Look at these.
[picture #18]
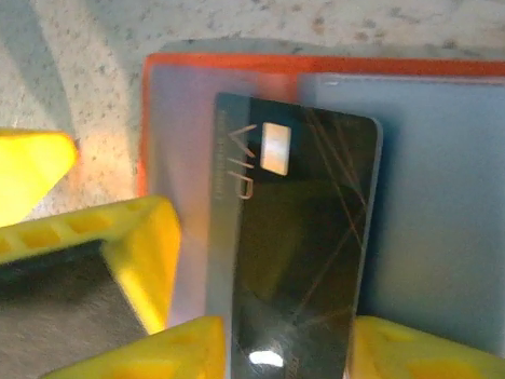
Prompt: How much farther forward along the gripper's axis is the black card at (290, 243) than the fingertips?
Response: 21 mm

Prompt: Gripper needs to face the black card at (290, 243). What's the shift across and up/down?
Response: 1 mm to the right, 11 mm up

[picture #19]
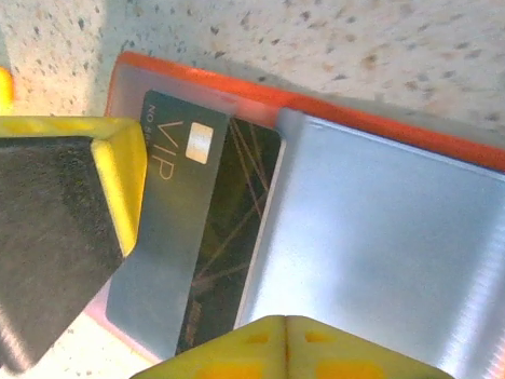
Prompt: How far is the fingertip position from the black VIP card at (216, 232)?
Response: 46 mm

